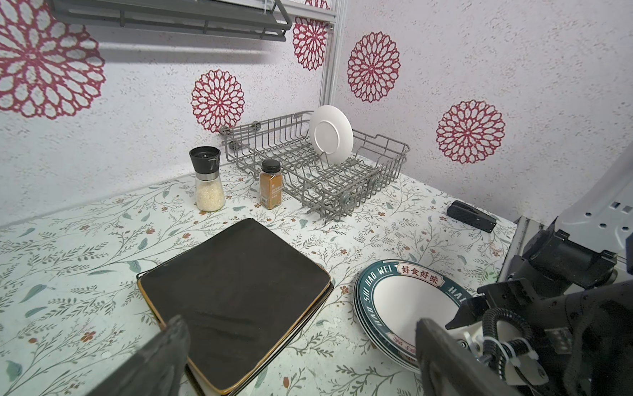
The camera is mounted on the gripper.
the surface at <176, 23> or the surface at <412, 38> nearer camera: the surface at <176, 23>
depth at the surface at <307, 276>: 36.9 centimeters
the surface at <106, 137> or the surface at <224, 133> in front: the surface at <106, 137>
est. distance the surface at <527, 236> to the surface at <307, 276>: 60.1 centimeters
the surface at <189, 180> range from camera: 64.7 centimeters
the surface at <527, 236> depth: 62.9 centimeters
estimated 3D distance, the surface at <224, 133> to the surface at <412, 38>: 64.5 centimeters
